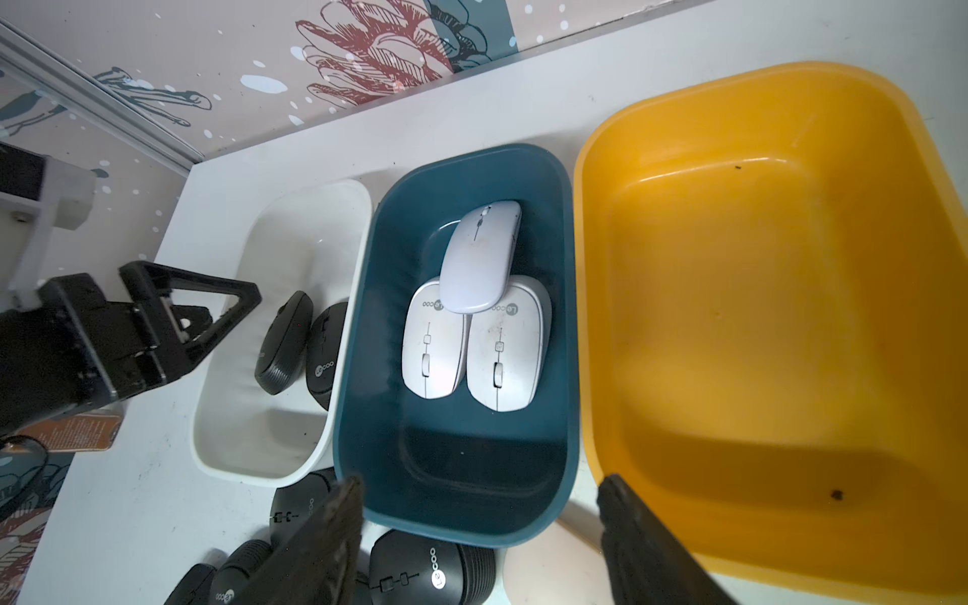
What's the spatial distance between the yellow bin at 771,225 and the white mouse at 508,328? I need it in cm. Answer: 19.1 cm
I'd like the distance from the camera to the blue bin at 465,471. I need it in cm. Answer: Its depth is about 25.4 cm.
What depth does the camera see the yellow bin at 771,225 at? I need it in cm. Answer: Roughly 23.1 cm from the viewpoint.
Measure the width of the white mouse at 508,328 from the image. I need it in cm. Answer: I'd estimate 5.9 cm.
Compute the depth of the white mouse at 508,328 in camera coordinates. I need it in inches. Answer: It's roughly 9.7 in from the lens.
